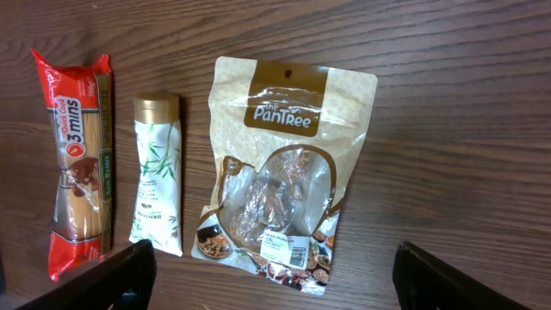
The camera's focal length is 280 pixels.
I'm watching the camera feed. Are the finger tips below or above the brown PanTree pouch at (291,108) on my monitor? In the photo, the finger tips are below the brown PanTree pouch at (291,108).
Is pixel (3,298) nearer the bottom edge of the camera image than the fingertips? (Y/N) Y.
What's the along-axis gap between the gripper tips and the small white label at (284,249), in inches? Looks like 5.8 in.
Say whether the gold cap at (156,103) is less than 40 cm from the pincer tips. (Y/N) Y.
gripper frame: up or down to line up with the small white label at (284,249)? Go down.
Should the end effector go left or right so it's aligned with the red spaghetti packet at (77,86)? That's left.
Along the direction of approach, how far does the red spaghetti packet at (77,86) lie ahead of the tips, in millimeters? Something like 257 mm.
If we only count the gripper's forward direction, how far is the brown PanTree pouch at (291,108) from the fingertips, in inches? About 7.1 in, forward only.
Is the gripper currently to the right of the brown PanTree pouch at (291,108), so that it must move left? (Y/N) N.
